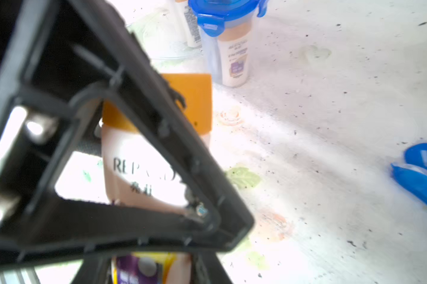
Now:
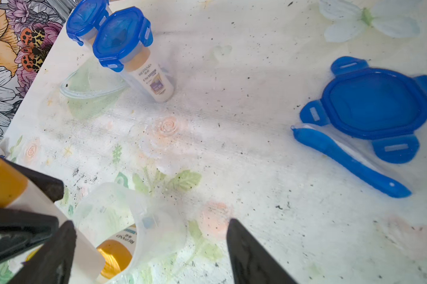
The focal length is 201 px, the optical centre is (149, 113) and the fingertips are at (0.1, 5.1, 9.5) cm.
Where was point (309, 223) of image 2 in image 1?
[387, 273]
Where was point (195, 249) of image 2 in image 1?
[236, 251]
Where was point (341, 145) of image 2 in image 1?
out of view
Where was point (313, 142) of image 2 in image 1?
[420, 189]
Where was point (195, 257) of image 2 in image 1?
[235, 259]
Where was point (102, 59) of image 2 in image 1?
[201, 15]
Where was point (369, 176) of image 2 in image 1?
out of view
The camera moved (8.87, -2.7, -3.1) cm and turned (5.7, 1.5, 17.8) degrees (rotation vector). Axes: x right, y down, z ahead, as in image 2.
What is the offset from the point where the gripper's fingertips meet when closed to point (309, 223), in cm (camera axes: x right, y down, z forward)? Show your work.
Same point in image 1: (387, 273)
Lens distortion: small
Corrected for the turn = (387, 273) rotated by (-5.7, -1.5, -17.8) degrees = (431, 216)
Parallax in x = 431 - 309 = 122 px
Pixels from centre = 431 - 149 = 282 px
Depth = (focal length × move right - pixels from centre × move ahead) / parallax = (201 × 8.87 - 282 × (-3.1)) / 122 = (1782.87 - (-874.2)) / 122 = 2657.07 / 122 = 21.8 cm
Right of the camera ≈ 17.4 cm
Down from the camera ≈ 11.2 cm
Offset = (right, down, depth) - fingertips = (17.4, 11.2, 21.8) - (0.1, 5.1, 9.5) = (17.3, 6.1, 12.3) cm
Between the fingers? no
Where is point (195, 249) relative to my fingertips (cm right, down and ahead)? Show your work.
Same point in image 1: (236, 251)
Lens distortion: small
Corrected for the turn = (236, 251) rotated by (-5.7, -1.5, -17.8) degrees = (279, 245)
Parallax in x = 279 - 195 = 84 px
Pixels from centre = 279 - 149 = 130 px
Depth = (focal length × move right - pixels from centre × move ahead) / parallax = (201 × 8.87 - 130 × (-3.1)) / 84 = (1782.87 - (-403)) / 84 = 2185.87 / 84 = 26.0 cm
Right of the camera ≈ 5.9 cm
Down from the camera ≈ 16.4 cm
Offset = (right, down, depth) - fingertips = (5.9, 16.4, 26.0) - (0.1, 5.1, 9.5) = (5.8, 11.3, 16.5) cm
Between the fingers? no
